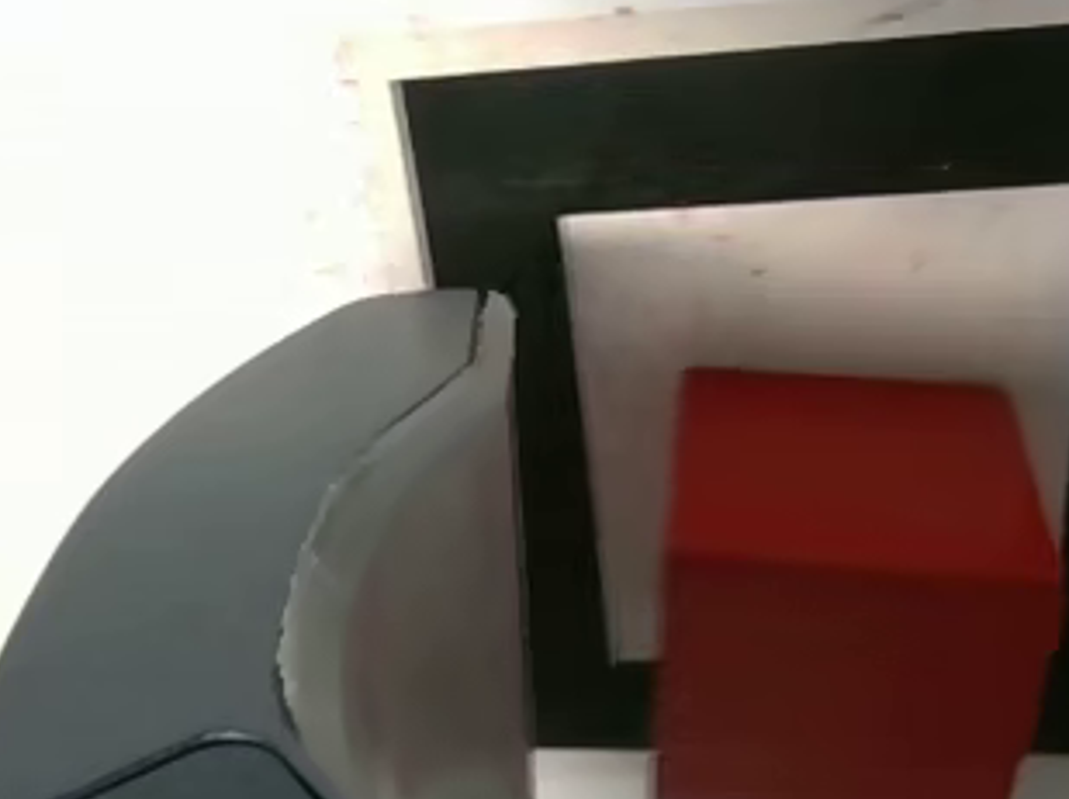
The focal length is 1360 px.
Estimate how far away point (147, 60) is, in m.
0.16
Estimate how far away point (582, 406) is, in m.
0.18
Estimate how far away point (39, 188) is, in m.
0.17
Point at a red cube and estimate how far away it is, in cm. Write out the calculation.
Location: (863, 558)
Opposite edges: (666, 596), (1059, 620)
Size in pixels = sqrt((1059 - 666)**2 + (620 - 596)**2) = 394 px
Physical size ~ 4.0 cm
Depth = focal length * physical size / size in pixels = 1360 * 4.0 / 394 = 13.8 cm
